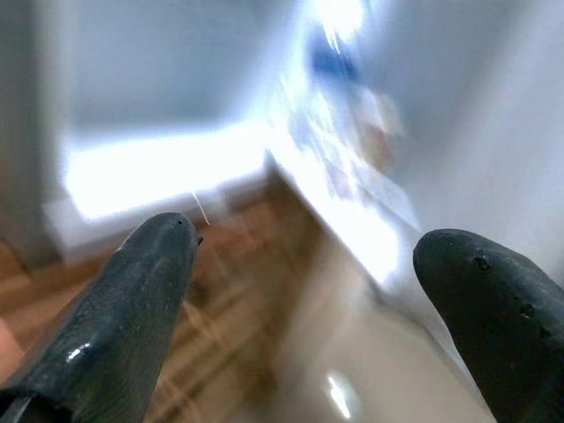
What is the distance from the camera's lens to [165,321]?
7.9 centimetres

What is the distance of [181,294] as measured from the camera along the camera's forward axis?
93 millimetres

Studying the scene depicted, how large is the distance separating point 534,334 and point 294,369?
3.132 ft

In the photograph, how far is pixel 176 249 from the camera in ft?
0.27

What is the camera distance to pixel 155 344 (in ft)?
0.24

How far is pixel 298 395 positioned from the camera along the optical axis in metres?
0.91

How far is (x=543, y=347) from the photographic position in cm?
6.0

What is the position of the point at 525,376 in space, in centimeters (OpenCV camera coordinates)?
(4.4, 3.1, 6.4)

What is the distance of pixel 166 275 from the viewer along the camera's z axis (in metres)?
0.08

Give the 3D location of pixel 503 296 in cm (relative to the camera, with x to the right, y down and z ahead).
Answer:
(4.3, 1.8, 6.8)

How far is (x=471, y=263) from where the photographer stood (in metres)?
0.08

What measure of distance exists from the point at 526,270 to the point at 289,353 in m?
0.91

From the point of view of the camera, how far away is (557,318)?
2.34 inches

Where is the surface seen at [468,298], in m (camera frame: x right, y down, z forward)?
(0.042, 0.021, 0.079)

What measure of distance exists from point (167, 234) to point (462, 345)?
7.5 cm

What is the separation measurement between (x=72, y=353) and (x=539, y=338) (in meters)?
0.08

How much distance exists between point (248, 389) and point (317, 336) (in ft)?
0.70
